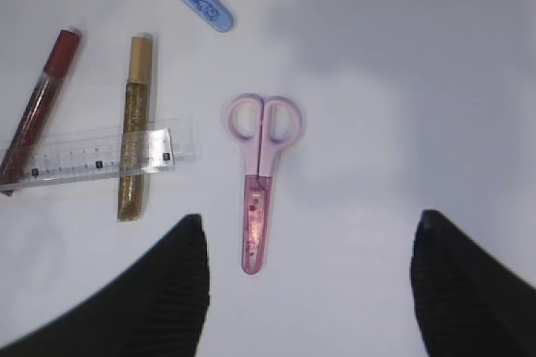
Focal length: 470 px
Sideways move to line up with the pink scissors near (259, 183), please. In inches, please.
1.2 inches left, roughly.
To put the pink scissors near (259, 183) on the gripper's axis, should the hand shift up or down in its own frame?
Shift down.
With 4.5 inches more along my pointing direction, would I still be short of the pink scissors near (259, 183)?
Yes
